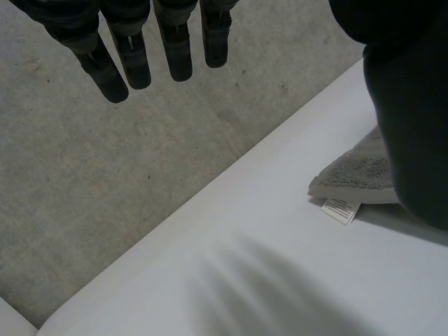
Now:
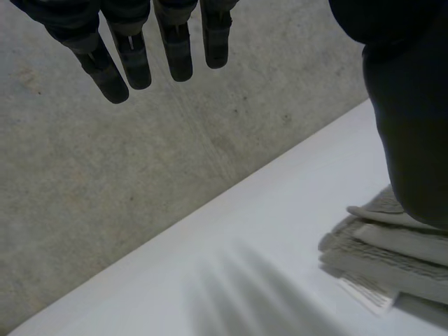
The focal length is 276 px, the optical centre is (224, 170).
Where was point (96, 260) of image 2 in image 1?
[122, 240]
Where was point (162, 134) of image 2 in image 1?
[170, 112]
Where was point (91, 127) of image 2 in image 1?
[102, 110]
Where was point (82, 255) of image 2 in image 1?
[109, 235]
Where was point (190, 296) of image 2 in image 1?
[238, 237]
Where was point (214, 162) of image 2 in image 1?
[222, 135]
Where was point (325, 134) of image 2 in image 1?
[321, 99]
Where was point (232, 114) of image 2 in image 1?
[234, 88]
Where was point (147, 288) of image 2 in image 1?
[188, 245]
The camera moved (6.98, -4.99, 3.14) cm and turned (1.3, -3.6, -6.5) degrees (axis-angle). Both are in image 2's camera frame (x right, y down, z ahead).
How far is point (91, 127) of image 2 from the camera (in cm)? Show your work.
In image 1: (102, 110)
Lens distortion: small
With the camera's turn undone = (102, 110) rotated by (-1.3, 3.6, 6.5) degrees = (130, 106)
Shift in x = 130 - 91 = 39 px
Pixels from centre = 130 - 224 = -94 px
Depth = (focal length * move right - pixels from centre * move ahead) / shift = (276 * 6.98 - (-94) * 3.14) / 39 = (1926.48 - (-295.16)) / 39 = 2221.64 / 39 = 57.0 cm
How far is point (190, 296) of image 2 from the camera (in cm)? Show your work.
In image 1: (238, 237)
Lens distortion: small
With the camera's turn undone = (238, 237) rotated by (-1.3, 3.6, 6.5) degrees = (247, 246)
Shift in x = 247 - 190 = 57 px
Pixels from centre = 247 - 224 = 23 px
Depth = (focal length * move right - pixels from centre * move ahead) / shift = (276 * 6.98 - 23 * 3.14) / 57 = (1926.48 - 72.22) / 57 = 1854.26 / 57 = 32.5 cm
